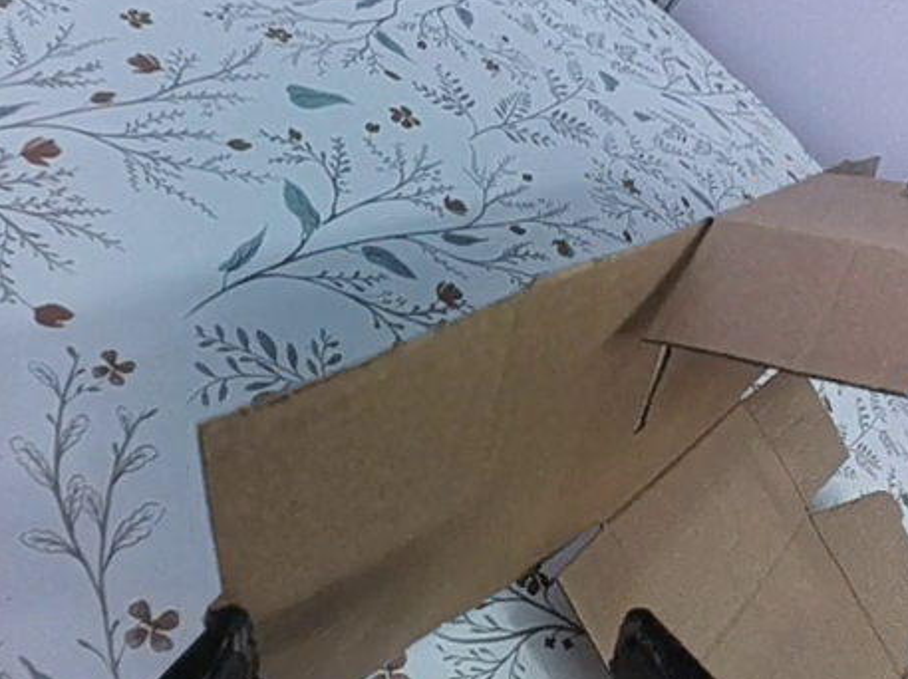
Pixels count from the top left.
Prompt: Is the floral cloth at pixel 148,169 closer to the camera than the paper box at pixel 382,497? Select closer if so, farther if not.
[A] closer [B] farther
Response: B

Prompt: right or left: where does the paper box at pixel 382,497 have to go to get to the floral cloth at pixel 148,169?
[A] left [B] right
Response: A

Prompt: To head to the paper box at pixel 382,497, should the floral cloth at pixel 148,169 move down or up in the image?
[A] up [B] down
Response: B

